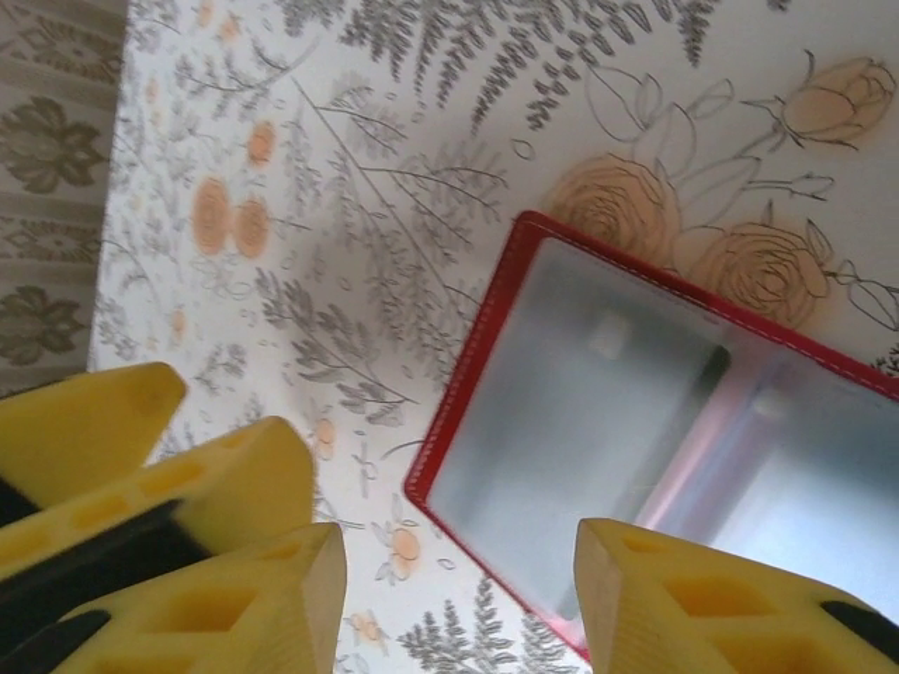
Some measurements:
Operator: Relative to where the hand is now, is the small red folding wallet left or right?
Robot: right
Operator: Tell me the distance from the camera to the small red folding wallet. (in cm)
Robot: 14.7
